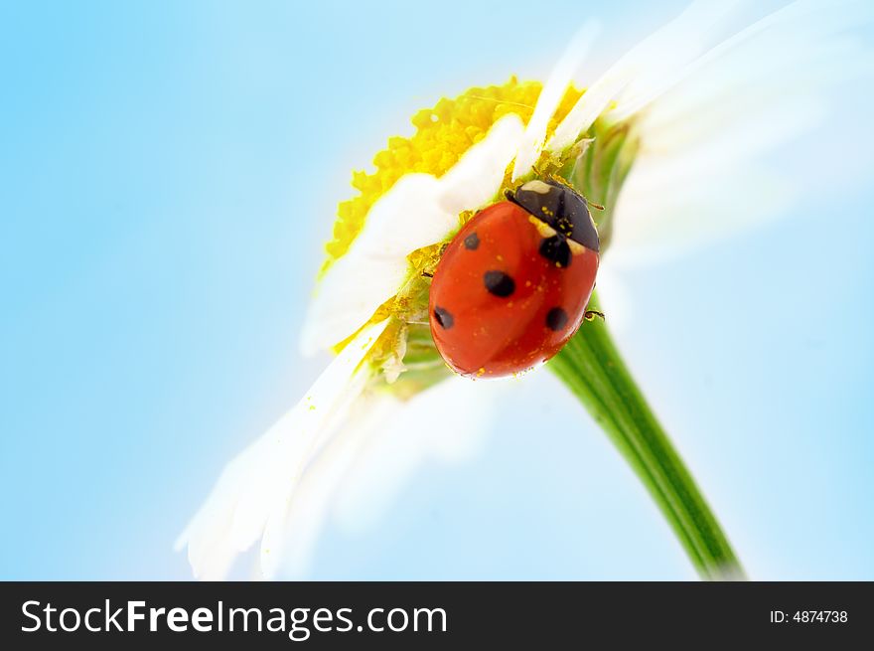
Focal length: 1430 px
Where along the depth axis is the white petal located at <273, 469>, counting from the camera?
~44 millimetres

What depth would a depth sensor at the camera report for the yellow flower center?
~47 millimetres

